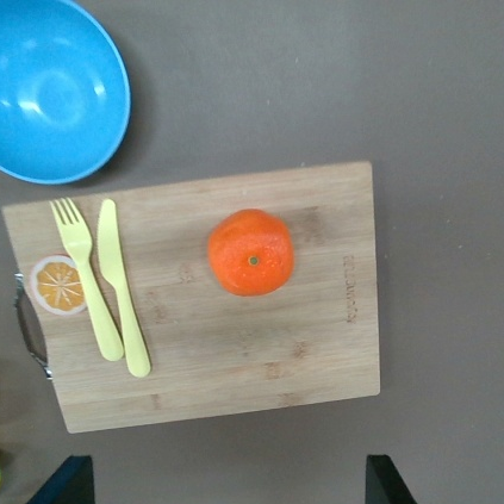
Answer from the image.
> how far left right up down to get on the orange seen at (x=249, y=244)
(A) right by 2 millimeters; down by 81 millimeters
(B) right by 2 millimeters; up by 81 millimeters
(B) right by 2 millimeters; up by 81 millimeters
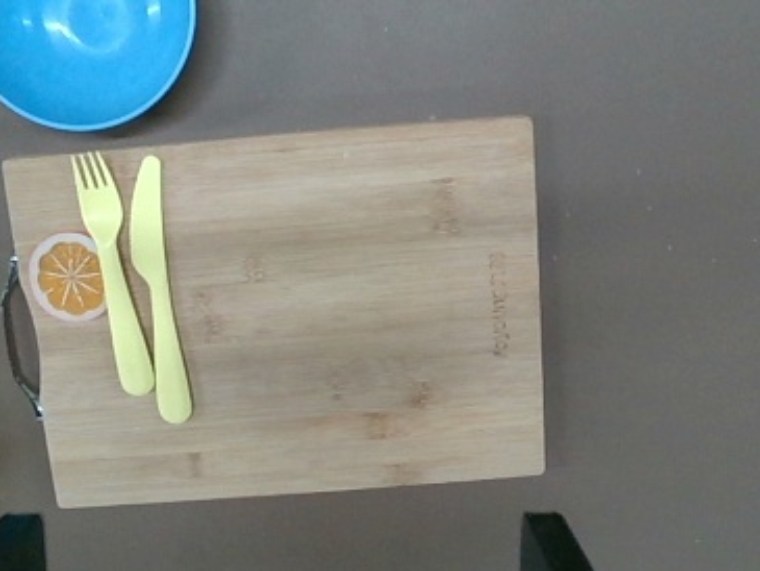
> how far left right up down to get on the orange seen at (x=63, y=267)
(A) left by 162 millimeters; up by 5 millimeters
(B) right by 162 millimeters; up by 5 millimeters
(A) left by 162 millimeters; up by 5 millimeters
